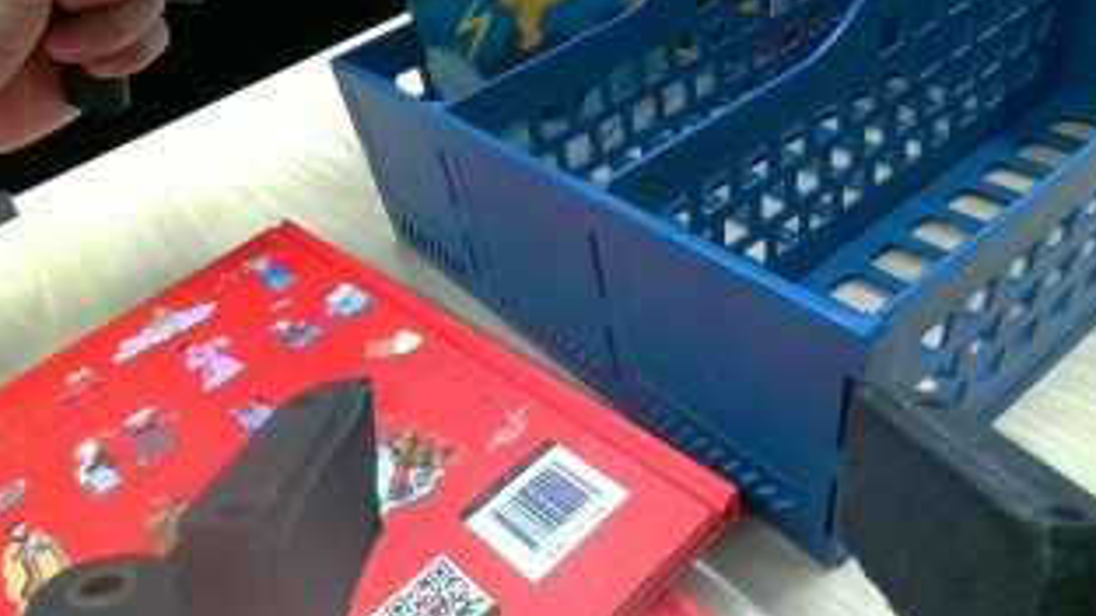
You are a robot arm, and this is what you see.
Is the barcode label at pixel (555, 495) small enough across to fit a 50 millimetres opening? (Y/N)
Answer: Y
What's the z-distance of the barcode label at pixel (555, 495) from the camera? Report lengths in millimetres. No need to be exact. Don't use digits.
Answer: one hundred ninety-nine millimetres
